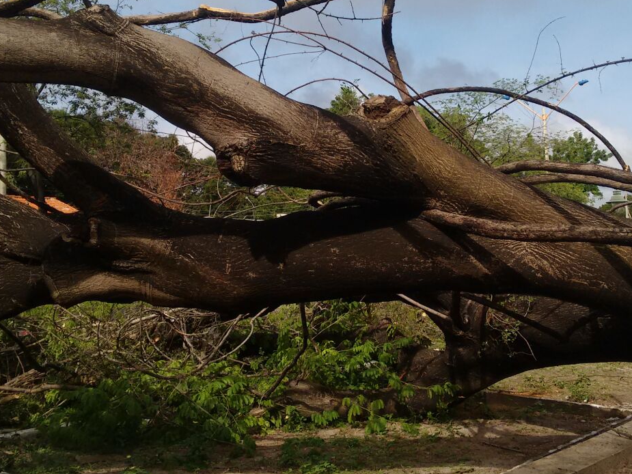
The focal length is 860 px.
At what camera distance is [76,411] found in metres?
7.66

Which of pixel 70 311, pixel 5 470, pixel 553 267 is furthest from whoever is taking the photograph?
pixel 70 311

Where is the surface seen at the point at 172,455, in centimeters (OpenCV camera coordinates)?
(-116, 177, 719)

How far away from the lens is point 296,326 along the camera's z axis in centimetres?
898

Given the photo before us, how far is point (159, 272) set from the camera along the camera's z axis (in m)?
4.77

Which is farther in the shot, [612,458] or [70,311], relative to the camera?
[70,311]

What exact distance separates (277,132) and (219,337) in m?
4.86

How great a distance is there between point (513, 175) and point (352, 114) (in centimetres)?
205

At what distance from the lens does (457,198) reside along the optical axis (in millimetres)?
4624

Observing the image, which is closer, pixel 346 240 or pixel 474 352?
pixel 346 240

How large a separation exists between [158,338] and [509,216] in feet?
16.3

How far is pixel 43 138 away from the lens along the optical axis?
5.07 metres

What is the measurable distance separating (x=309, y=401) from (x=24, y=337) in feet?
9.44

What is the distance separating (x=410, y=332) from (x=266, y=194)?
267 centimetres

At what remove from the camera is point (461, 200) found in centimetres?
463

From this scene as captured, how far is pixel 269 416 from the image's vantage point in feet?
27.8

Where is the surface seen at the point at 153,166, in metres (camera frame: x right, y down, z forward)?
(-1.94, -0.84, 10.33)

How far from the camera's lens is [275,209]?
7605mm

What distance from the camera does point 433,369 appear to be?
26.9 ft

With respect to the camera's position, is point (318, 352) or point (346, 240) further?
point (318, 352)

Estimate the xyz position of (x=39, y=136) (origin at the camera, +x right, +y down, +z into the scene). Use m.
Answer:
(-1.62, -0.59, 5.07)

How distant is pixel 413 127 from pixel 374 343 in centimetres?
462

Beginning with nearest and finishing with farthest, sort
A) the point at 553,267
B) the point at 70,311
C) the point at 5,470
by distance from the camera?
the point at 553,267
the point at 5,470
the point at 70,311
